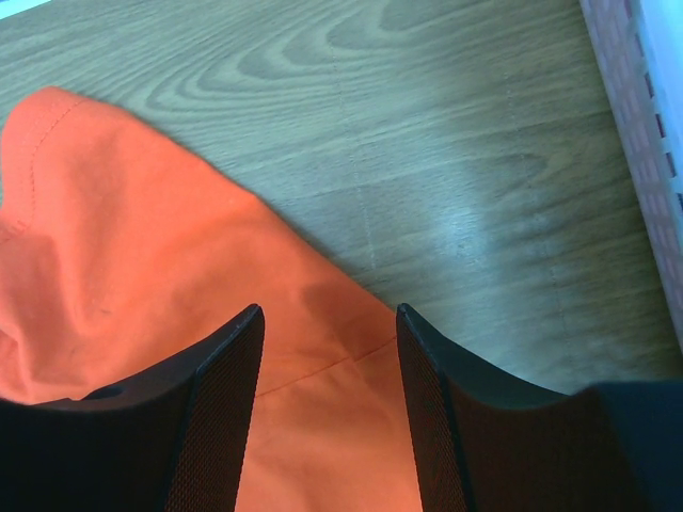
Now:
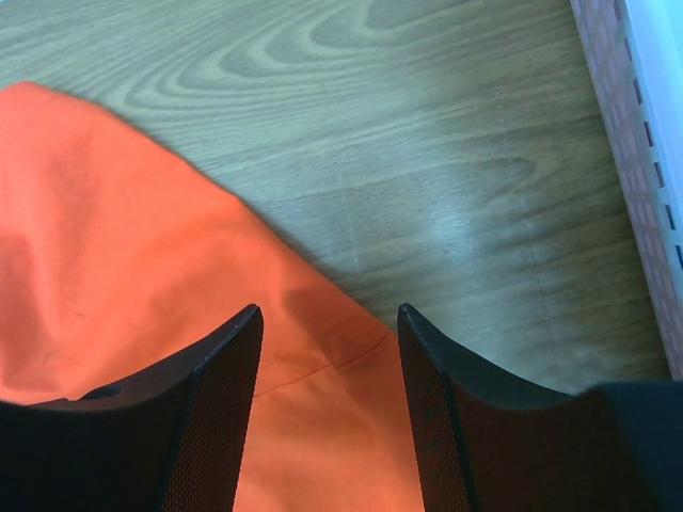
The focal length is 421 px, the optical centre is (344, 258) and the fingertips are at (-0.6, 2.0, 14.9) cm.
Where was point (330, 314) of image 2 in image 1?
[348, 308]
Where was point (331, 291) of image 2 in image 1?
[349, 286]
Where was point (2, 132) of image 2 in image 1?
[30, 136]
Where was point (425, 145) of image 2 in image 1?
[438, 143]
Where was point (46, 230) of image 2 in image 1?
[71, 230]
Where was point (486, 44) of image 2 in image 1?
[497, 43]
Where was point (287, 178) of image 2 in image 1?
[304, 177]
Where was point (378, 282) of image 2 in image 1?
[394, 276]
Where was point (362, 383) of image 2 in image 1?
[381, 374]
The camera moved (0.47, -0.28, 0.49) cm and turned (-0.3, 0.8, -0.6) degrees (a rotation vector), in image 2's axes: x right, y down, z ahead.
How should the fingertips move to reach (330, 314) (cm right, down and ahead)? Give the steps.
Match in image 1: (348, 308)
Lens distortion: small
With the camera's turn undone = (348, 308) rotated by (0.3, -0.8, 0.6) degrees = (342, 306)
Disparity in x = 342 - 330 = 12 px
Pixels from centre = 342 - 344 = -2 px
Depth = (focal length · move right - pixels from centre · move ahead) / disparity = (421 · 0.47 - (-2) · 0.49) / 12 = (197.87 - (-0.98)) / 12 = 198.85 / 12 = 16.6 cm
Right of the camera = (x - centre x) · depth / focal length = (330 - 344) · 16.6 / 421 = -0.6 cm
Down from the camera = (y - centre y) · depth / focal length = (314 - 258) · 16.6 / 421 = 2.2 cm
Offset = (right, down, depth) - fingertips = (-0.6, 2.2, 16.6) - (-0.6, 2.0, 14.9) = (0.0, 0.2, 1.7) cm
Between the fingers? maybe
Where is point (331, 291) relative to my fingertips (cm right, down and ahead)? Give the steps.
Match in image 1: (349, 286)
Lens distortion: small
With the camera's turn undone = (349, 286) rotated by (0.3, -0.8, 0.6) degrees = (343, 284)
Disparity in x = 343 - 331 = 12 px
Pixels from centre = 343 - 344 = -1 px
Depth = (focal length · move right - pixels from centre · move ahead) / disparity = (421 · 0.47 - (-1) · 0.49) / 12 = (197.87 - (-0.49)) / 12 = 198.36 / 12 = 16.5 cm
Right of the camera = (x - centre x) · depth / focal length = (331 - 344) · 16.5 / 421 = -0.5 cm
Down from the camera = (y - centre y) · depth / focal length = (291 - 258) · 16.5 / 421 = 1.3 cm
Offset = (right, down, depth) - fingertips = (-0.5, 1.3, 16.5) - (-0.6, 2.0, 14.9) = (0.1, -0.7, 1.6) cm
Between the fingers? no
